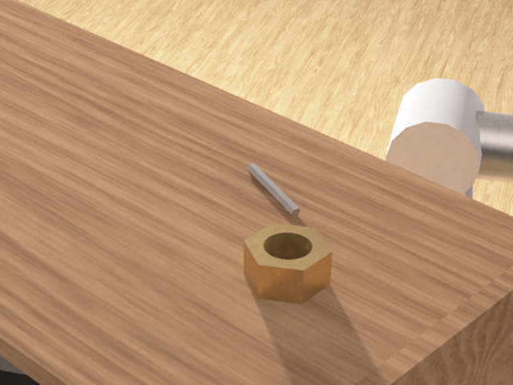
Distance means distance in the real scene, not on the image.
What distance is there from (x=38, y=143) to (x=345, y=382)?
0.752 ft

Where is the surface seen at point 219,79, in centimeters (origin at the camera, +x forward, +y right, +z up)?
(363.2, -11.2, 34.0)

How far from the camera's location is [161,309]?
0.489 meters

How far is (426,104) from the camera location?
0.998 meters

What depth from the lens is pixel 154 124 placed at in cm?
62.4

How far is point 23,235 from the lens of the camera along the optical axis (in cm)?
53.4

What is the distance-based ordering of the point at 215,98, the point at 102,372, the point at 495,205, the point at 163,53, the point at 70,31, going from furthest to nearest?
the point at 163,53 > the point at 495,205 > the point at 70,31 > the point at 215,98 > the point at 102,372

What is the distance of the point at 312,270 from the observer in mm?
490

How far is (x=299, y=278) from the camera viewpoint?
1.597 feet

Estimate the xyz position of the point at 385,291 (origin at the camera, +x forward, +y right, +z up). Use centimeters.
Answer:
(50.2, 5.3, -4.1)

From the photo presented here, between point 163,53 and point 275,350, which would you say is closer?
point 275,350

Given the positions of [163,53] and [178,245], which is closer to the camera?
[178,245]

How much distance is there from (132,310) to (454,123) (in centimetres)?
53.9

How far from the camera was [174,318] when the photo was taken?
1.587 ft

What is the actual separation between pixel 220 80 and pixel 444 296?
3151 mm

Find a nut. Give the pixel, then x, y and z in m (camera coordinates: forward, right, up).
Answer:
(287, 273), at (0.487, 0.012, -0.033)

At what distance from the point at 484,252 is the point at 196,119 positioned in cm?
17.8

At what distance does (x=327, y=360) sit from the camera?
1.519 feet
